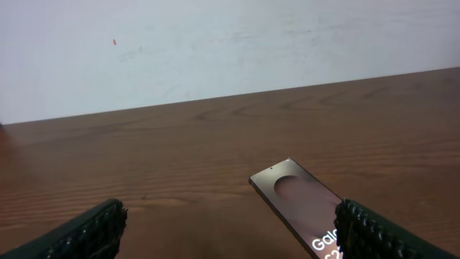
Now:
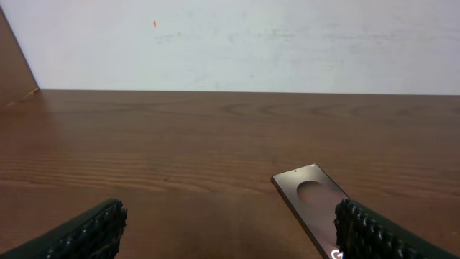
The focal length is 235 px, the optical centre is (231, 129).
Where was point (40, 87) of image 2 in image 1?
[2, 123]
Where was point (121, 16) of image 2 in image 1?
[78, 38]
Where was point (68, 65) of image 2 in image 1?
[29, 96]
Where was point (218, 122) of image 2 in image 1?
[192, 132]
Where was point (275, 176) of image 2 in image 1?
[252, 177]
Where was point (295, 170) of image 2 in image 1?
[271, 168]
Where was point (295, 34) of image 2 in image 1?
[255, 35]
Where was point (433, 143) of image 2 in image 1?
[397, 121]
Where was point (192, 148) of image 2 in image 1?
[168, 161]
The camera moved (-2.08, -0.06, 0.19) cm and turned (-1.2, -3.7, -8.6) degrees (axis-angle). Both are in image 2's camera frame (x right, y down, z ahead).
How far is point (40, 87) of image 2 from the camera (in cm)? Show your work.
Same point in image 1: (2, 123)
Lens distortion: small
With the camera's turn undone = (2, 123) rotated by (1.2, 3.7, 8.6) degrees = (33, 87)
Shift in x = 33 - 40 = -7 px, too small to triangulate
Depth ≈ 62.9 cm
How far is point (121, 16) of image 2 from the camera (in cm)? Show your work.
Same point in image 1: (78, 38)
Lens distortion: small
With the camera's turn undone = (78, 38) rotated by (1.2, 3.7, 8.6) degrees = (112, 16)
Shift in x = 112 - 121 = -9 px, too small to triangulate
Depth ≈ 52.7 cm
